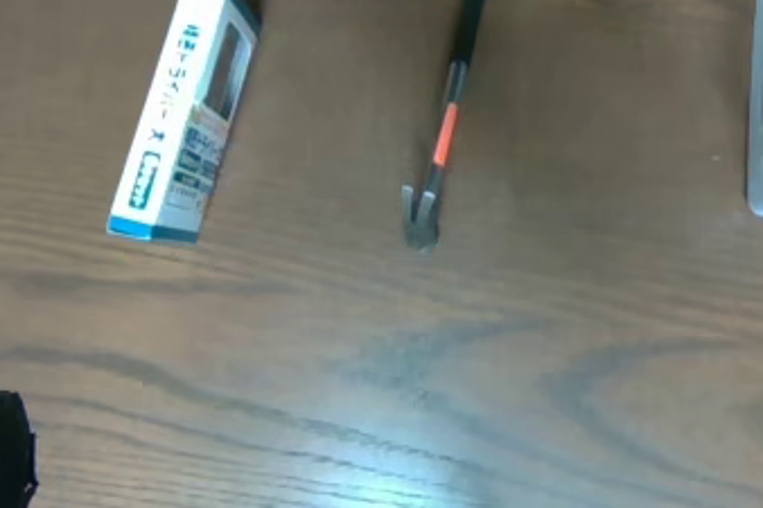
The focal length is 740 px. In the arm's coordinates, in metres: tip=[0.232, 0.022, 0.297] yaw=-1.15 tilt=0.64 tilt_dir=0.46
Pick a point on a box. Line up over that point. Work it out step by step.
Box: pixel (188, 116)
Where the gripper would land: (449, 333)
Offset right in the image: about -0.124 m
Offset up in the image: about 0.103 m
Image right, in the arm's axes = (cos(yaw), sin(yaw)) = (cos(-1.15), sin(-1.15)) = (0.408, -0.913)
Image up, in the arm's axes = (-sin(yaw), cos(yaw)) = (0.913, 0.408)
Move = offset right * image right + offset up * image up = -0.124 * (0.408, -0.913) + 0.103 * (0.913, 0.408) = (0.043, 0.155) m
Goal = tip + move = (0.232, 0.022) + (0.043, 0.155) = (0.275, 0.177) m
Length of the move = sqrt(0.043^2 + 0.155^2) = 0.161 m
Lined up before the move (within 0.02 m)? 0.161 >= 0.02, so no
